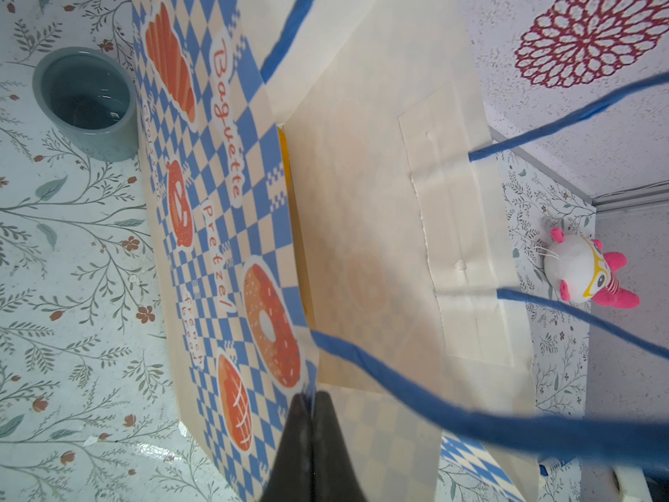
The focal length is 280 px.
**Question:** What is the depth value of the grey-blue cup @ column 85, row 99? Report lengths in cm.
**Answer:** 27.7cm

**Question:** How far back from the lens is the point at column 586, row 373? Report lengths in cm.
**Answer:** 67.8cm

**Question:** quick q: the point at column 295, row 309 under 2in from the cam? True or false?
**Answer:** false

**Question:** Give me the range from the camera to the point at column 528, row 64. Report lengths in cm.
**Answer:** 49.6cm

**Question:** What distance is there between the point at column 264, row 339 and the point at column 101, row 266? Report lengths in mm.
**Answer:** 289mm

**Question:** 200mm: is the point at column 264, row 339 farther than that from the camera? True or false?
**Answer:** false

